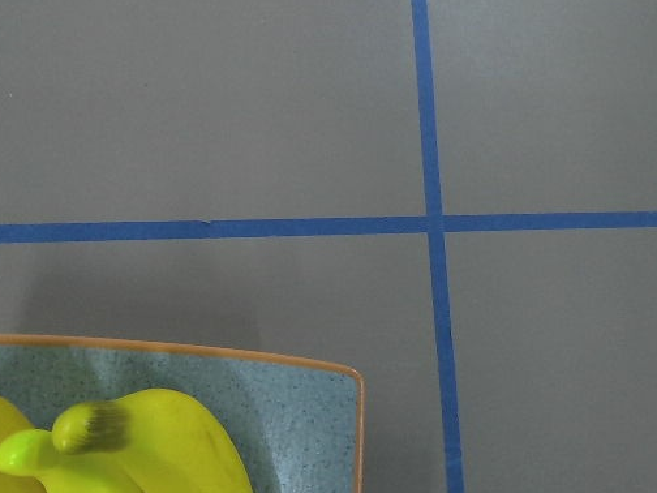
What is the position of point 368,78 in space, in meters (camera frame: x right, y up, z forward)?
(0.024, 0.101, 0.369)

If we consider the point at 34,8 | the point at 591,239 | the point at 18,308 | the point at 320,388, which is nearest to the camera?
the point at 320,388

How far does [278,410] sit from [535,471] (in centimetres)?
17.4

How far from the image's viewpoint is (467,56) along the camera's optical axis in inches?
15.12

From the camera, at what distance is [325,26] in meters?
0.367

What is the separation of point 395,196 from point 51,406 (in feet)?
0.707

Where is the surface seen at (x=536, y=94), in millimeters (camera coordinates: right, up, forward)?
(132, 97, 390)

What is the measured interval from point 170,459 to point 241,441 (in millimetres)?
53

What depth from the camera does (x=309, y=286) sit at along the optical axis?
34.5 cm

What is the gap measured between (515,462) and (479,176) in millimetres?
172

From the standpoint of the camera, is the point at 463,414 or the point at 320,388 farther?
the point at 463,414

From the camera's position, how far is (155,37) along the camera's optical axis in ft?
1.134

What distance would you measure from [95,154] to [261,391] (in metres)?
0.161

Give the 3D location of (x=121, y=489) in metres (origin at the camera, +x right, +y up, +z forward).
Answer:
(-0.082, -0.097, 0.237)

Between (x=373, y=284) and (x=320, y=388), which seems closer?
(x=320, y=388)

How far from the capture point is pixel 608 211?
390 mm

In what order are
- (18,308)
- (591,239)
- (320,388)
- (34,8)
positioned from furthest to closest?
(591,239) > (34,8) > (18,308) > (320,388)

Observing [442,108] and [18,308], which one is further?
[442,108]

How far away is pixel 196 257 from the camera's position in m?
0.334

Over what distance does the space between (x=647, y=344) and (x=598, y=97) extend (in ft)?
0.531

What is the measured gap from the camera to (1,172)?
0.320 metres

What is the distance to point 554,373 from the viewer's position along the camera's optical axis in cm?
36.9

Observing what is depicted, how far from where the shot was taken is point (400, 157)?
1.202 ft
